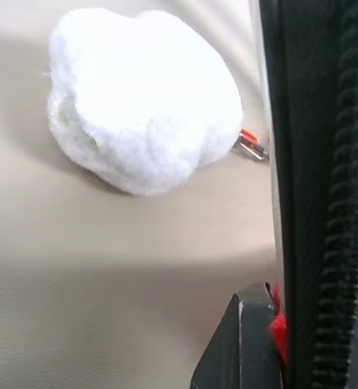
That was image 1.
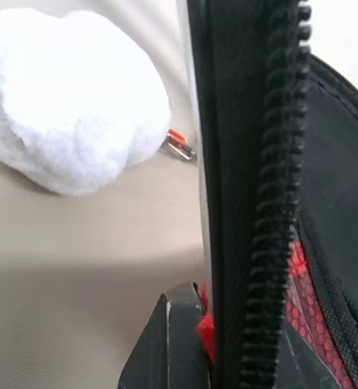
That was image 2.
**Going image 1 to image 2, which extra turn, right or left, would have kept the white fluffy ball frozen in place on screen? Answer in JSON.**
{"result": "left"}

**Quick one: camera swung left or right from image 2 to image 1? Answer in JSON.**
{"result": "left"}

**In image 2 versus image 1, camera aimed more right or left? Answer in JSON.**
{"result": "right"}

